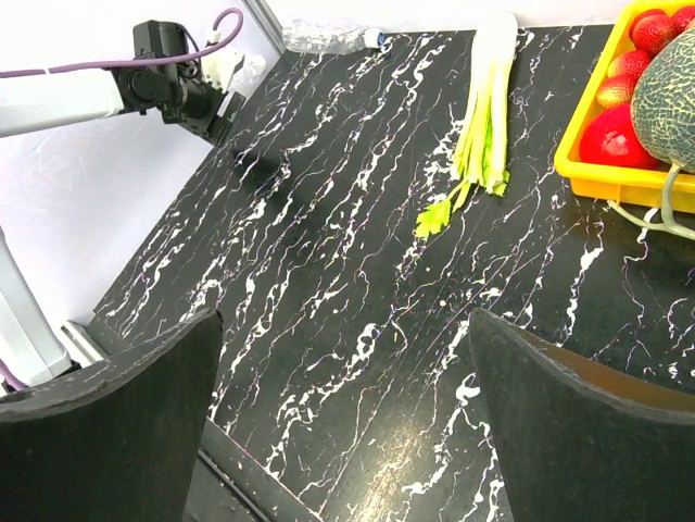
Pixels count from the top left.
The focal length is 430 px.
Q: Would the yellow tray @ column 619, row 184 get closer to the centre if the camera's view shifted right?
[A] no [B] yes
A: [B]
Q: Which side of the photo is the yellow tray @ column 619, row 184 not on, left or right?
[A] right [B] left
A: [B]
